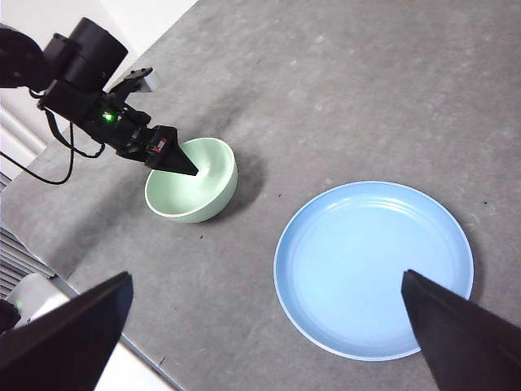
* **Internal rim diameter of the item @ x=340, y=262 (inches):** 7.3
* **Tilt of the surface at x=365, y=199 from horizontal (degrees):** 29
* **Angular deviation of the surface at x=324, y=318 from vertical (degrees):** 83
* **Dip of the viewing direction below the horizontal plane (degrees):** 50
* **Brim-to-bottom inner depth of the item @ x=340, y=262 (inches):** 0.7
